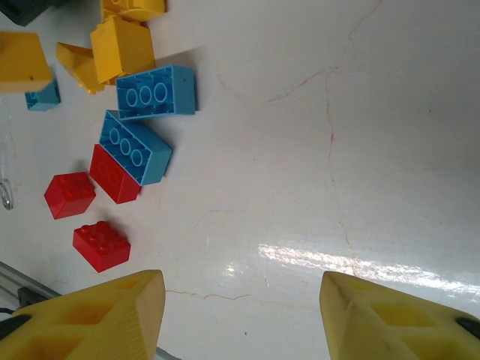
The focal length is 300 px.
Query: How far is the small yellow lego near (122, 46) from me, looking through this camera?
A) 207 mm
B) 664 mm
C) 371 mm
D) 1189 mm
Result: A)
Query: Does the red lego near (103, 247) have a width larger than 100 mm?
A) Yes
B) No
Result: B)
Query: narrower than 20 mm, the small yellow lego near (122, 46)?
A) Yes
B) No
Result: B)
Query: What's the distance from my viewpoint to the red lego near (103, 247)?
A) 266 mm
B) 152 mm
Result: A)
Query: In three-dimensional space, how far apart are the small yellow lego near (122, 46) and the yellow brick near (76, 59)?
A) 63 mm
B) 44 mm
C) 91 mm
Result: A)
